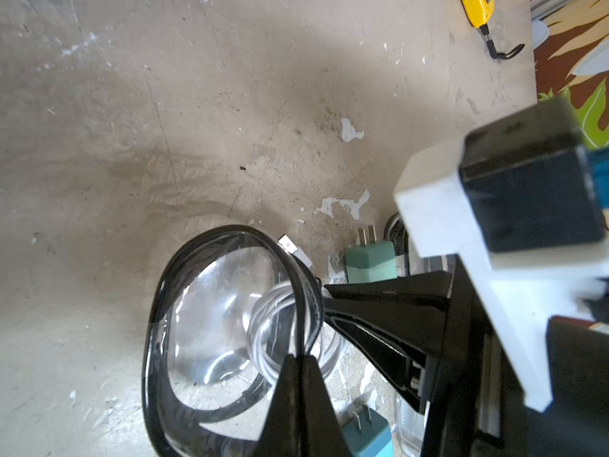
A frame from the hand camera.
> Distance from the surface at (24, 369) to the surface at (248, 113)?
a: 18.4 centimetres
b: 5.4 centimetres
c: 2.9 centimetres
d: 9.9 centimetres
a
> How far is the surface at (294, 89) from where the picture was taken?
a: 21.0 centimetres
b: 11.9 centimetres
a
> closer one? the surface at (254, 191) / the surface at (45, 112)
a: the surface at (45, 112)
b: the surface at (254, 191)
a
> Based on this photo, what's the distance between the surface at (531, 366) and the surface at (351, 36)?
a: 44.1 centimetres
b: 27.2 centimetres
b
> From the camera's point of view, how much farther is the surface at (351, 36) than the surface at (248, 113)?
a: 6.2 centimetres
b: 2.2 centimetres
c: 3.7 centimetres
a
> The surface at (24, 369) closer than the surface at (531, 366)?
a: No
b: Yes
a
